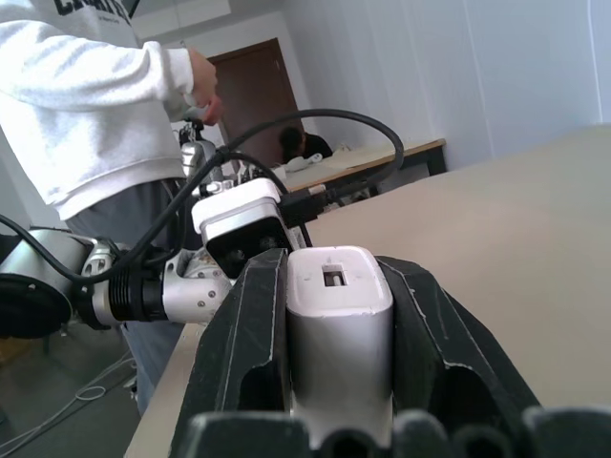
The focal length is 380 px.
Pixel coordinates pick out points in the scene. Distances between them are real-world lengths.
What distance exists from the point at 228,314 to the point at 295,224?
14.6 cm

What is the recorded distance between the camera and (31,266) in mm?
265

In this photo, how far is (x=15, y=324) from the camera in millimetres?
269

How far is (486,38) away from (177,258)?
105.8 centimetres

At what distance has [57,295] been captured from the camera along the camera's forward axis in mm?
270

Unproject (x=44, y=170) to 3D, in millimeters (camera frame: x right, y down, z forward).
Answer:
(-561, -128, 818)

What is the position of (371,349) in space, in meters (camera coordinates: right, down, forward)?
(0.014, 0.024, 0.073)

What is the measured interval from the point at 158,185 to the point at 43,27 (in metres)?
0.368

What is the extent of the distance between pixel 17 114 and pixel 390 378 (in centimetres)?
97.6

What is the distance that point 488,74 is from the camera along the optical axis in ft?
3.354

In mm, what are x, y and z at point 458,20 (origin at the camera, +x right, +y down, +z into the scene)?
(464, -611, 1092)

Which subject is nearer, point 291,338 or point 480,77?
point 291,338

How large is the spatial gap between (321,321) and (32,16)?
93.2 cm

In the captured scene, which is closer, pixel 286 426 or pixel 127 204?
pixel 286 426

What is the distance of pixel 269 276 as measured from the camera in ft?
0.250

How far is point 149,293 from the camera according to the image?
289 mm

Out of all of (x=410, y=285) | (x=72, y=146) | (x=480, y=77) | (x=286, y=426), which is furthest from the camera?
(x=480, y=77)

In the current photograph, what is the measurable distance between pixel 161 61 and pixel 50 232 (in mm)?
506

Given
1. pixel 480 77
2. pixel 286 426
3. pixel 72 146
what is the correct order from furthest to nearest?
pixel 480 77 > pixel 72 146 > pixel 286 426

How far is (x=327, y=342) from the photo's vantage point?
0.239 ft

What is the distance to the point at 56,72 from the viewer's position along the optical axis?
2.198ft

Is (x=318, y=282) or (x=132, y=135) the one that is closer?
(x=318, y=282)

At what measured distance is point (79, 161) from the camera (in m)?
0.818
